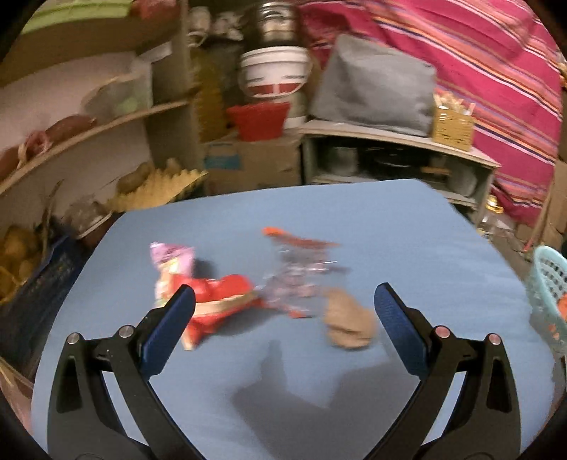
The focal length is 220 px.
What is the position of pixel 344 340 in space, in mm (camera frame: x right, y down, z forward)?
(49, 92, 153)

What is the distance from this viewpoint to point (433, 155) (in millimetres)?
737

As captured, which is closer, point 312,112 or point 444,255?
point 444,255

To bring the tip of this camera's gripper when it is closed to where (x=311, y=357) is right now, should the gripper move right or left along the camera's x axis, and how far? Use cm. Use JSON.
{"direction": "right", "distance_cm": 2.5}

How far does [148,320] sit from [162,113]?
824 millimetres

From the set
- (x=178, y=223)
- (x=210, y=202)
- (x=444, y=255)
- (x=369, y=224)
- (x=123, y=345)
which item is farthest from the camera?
(x=210, y=202)

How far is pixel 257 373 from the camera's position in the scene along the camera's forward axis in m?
0.161

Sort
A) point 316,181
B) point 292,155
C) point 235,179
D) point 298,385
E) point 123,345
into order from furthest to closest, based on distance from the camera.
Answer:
point 316,181, point 235,179, point 292,155, point 298,385, point 123,345

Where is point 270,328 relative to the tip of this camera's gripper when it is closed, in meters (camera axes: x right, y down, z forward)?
(-0.012, 0.068, 0.069)

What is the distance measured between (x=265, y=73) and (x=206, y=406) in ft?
3.223

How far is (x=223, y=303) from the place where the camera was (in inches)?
6.73

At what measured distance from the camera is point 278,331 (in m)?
0.197

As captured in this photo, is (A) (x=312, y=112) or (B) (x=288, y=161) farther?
(A) (x=312, y=112)

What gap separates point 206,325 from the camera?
0.556ft

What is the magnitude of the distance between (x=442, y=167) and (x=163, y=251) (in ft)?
3.230

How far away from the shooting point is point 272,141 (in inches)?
27.33

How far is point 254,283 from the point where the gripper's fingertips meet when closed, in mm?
127

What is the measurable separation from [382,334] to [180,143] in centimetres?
80.3

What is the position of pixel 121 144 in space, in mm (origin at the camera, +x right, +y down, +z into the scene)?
(-601, -299, 605)

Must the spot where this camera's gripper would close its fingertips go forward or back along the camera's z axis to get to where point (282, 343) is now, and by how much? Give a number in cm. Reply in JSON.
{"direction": "forward", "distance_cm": 5.5}

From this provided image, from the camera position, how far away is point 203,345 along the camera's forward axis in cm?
18.3

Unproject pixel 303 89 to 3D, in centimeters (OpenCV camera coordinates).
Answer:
(8.8, -59.7, 82.9)

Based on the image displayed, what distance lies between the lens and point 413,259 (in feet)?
0.845

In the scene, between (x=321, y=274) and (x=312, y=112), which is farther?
(x=312, y=112)

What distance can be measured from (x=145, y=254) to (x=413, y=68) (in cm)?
92.4

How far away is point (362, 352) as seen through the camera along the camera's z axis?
0.552 ft

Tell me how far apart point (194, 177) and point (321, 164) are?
0.492 meters
